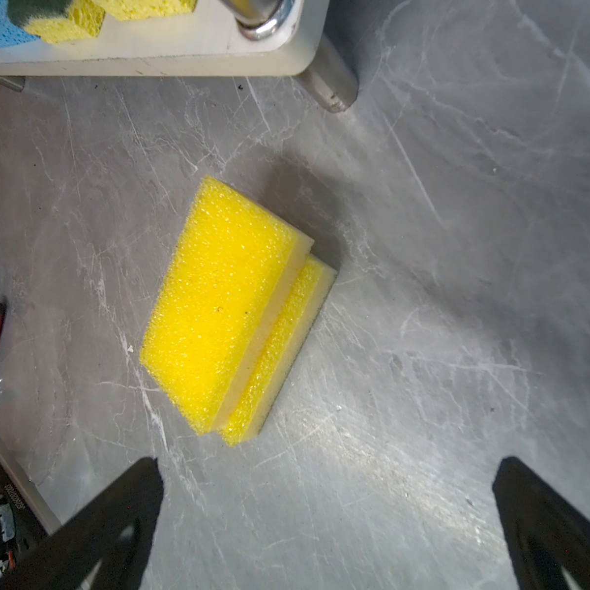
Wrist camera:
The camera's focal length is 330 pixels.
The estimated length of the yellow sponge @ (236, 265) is 113 mm.
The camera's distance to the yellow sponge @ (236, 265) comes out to 166 mm.
